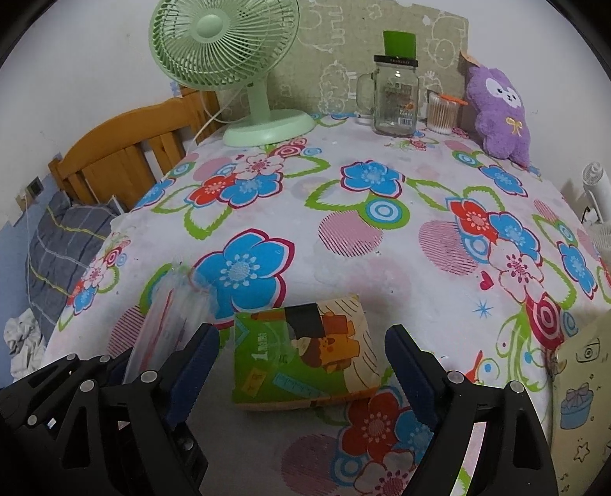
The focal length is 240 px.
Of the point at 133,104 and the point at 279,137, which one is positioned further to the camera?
the point at 133,104

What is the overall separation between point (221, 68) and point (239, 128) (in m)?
0.141

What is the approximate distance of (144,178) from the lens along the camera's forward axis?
0.616 metres

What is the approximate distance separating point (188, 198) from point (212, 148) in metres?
0.167

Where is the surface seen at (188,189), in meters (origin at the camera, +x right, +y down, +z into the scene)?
(-0.154, -0.079, 0.284)

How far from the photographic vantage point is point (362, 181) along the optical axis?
250mm

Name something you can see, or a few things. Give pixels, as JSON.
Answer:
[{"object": "glass jar", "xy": [397, 102]}]

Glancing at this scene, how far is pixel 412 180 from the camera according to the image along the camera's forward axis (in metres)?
0.247

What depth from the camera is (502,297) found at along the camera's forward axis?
135 mm

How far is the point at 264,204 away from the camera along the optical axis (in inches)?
9.27

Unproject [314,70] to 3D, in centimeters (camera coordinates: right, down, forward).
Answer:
(2.0, -37.0, 39.8)

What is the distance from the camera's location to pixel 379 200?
0.733 feet

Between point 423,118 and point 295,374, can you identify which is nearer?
point 295,374

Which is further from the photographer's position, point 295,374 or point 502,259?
point 502,259

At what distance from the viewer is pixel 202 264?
7.31 inches

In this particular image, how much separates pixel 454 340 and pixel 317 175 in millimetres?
215

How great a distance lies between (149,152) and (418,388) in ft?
2.570

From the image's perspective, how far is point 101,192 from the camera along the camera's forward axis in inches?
26.03
